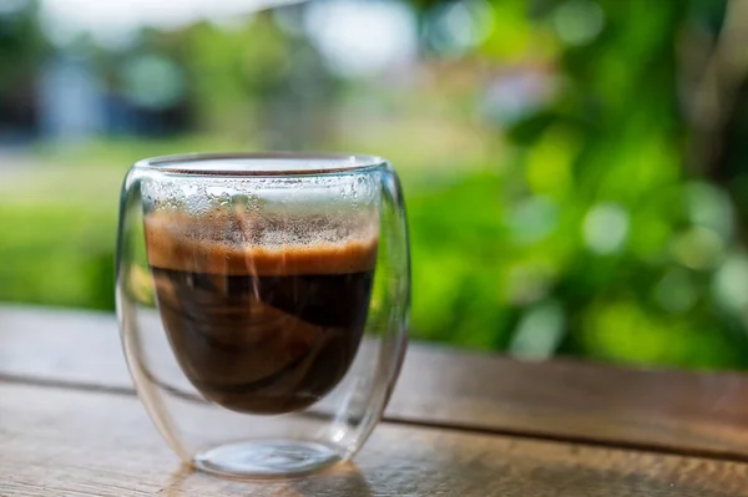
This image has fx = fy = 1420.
Question: I'm wondering whether the clear glass cup at (264, 305) is less wide than 30mm. Return a boolean.
Answer: False

Question: Work out how long the glass cup base at (267, 459) is. Give it in mm.
Answer: 32mm.

Question: How far is the glass cup rim at (262, 165) from where the picture was taken? Give it in mm.
Answer: 324mm.

